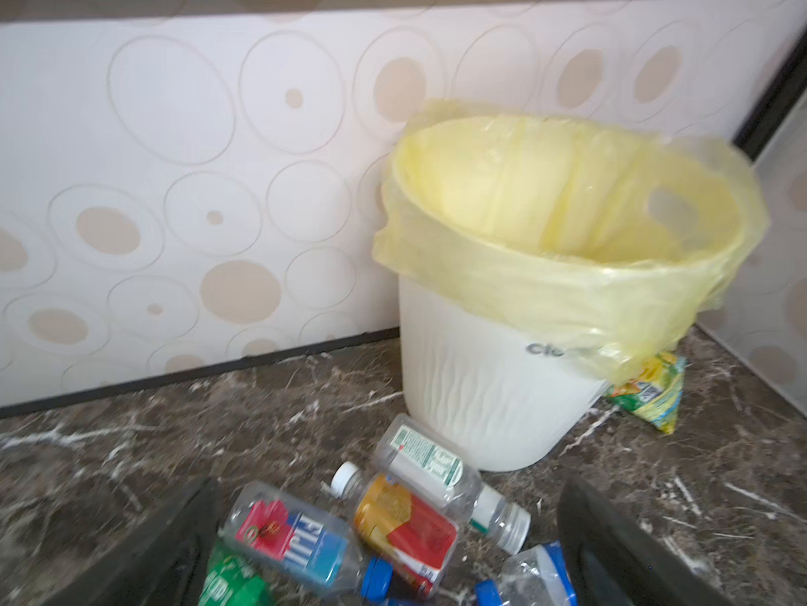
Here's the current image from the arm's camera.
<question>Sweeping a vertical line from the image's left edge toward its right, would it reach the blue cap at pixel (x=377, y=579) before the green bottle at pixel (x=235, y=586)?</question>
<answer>no</answer>
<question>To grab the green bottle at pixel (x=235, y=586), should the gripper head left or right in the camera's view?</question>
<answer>left</answer>
